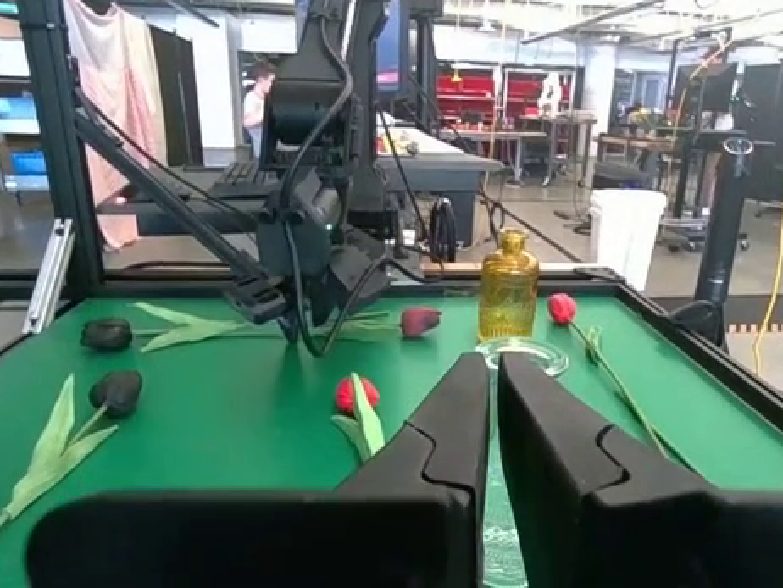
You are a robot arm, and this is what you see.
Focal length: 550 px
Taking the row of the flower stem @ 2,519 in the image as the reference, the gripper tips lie above it.
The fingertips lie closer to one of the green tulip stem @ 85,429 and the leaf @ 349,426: the leaf.
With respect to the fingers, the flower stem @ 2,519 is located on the left.
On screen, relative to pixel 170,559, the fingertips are higher.
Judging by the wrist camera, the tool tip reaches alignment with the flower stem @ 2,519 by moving down.
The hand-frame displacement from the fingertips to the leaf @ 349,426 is 8.5 cm to the left, 20.3 cm down and 27.6 cm forward.
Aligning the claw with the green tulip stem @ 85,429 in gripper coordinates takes 28.2 cm to the left and 19.2 cm down.
